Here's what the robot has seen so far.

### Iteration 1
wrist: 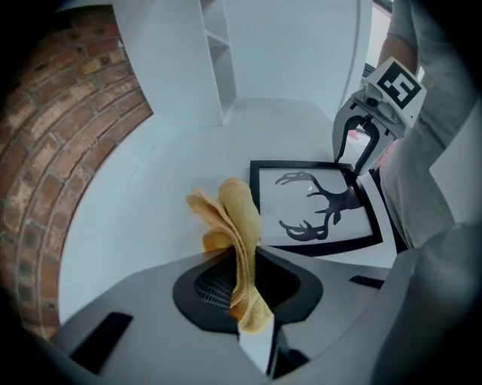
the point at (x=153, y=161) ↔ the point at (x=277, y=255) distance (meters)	0.330

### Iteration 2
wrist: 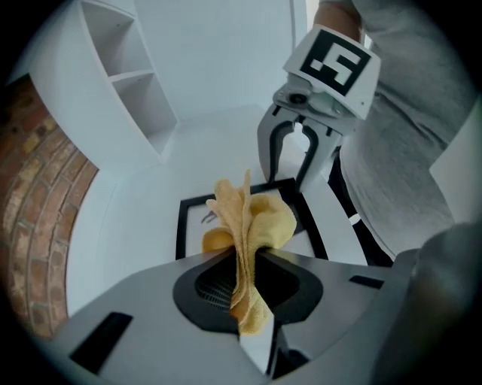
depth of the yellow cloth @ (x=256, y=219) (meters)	0.107
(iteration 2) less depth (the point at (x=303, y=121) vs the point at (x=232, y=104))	point at (x=303, y=121)
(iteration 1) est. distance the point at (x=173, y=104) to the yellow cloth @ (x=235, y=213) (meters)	0.363
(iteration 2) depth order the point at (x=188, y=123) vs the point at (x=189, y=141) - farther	point at (x=188, y=123)
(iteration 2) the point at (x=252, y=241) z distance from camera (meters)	0.097
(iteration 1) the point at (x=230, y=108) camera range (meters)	0.345
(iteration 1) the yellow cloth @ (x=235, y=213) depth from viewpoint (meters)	0.101
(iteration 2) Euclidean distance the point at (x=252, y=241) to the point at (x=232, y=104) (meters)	0.543
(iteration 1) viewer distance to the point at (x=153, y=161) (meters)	0.246
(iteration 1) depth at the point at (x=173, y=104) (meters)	0.248
